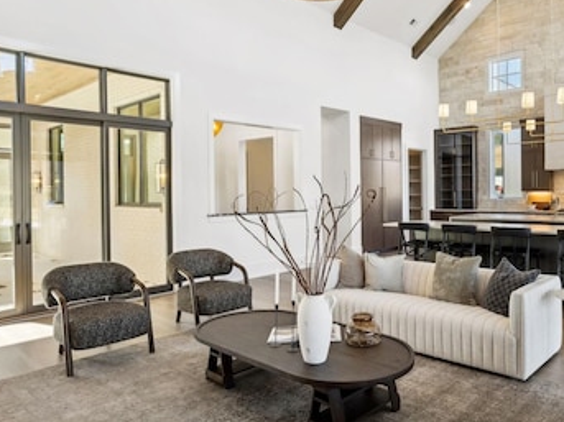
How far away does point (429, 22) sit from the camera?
996 cm

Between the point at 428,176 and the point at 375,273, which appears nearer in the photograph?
the point at 375,273

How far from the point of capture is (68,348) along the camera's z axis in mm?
3826

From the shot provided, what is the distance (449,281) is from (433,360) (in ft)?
2.20

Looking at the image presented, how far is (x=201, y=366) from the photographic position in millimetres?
3881

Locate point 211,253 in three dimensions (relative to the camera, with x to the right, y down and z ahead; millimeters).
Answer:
(-737, 462, 5353)

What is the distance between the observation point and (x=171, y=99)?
671cm

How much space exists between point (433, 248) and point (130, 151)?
4.54 meters

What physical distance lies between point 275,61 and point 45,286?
5109 millimetres

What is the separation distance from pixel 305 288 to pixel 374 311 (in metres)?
1.47

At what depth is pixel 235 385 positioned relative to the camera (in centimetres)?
347

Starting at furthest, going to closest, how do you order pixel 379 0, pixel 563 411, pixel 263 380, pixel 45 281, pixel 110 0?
1. pixel 379 0
2. pixel 110 0
3. pixel 45 281
4. pixel 263 380
5. pixel 563 411

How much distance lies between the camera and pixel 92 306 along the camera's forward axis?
435 cm

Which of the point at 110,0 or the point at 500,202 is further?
the point at 500,202

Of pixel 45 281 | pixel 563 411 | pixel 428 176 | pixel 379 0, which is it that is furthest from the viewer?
pixel 428 176

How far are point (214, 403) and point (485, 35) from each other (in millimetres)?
10238

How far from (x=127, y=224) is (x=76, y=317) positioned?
2.63 m

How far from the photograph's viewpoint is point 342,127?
9274 mm

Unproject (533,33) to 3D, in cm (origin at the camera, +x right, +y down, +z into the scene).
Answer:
(544, -383, 945)

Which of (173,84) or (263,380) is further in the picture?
(173,84)

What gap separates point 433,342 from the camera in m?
3.67

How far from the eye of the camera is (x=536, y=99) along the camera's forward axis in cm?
939

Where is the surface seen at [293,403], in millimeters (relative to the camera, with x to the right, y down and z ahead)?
(95, 1251, 3144)
